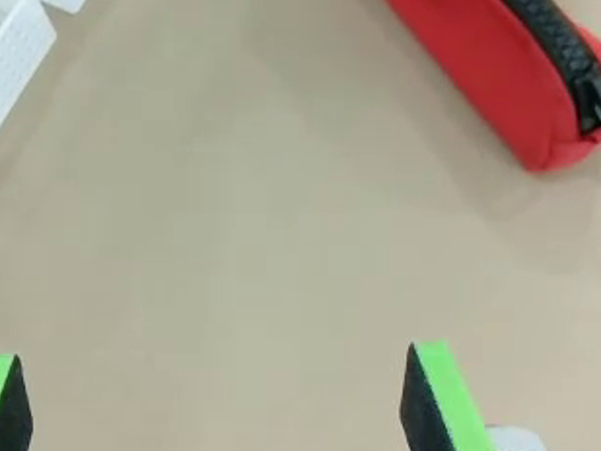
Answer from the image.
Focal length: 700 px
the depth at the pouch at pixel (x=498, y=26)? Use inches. 16.1 in.
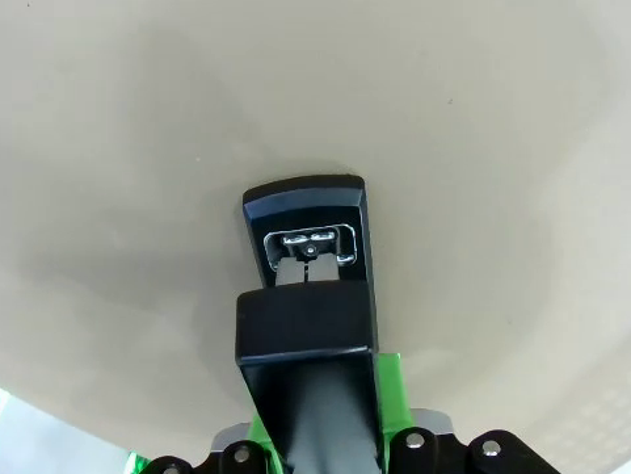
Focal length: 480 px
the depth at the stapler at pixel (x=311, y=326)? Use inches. 3.8 in.
